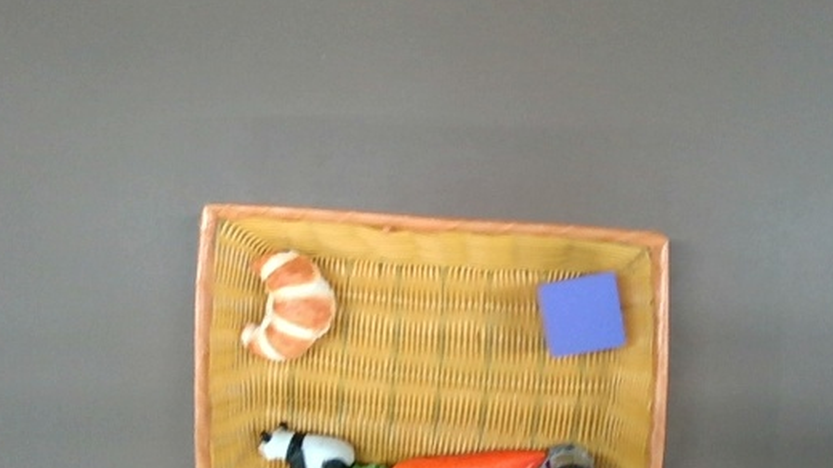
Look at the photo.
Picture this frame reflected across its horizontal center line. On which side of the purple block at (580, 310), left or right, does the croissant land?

left

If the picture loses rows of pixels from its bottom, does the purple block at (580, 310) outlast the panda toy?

yes

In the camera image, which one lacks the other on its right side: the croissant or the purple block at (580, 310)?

the purple block

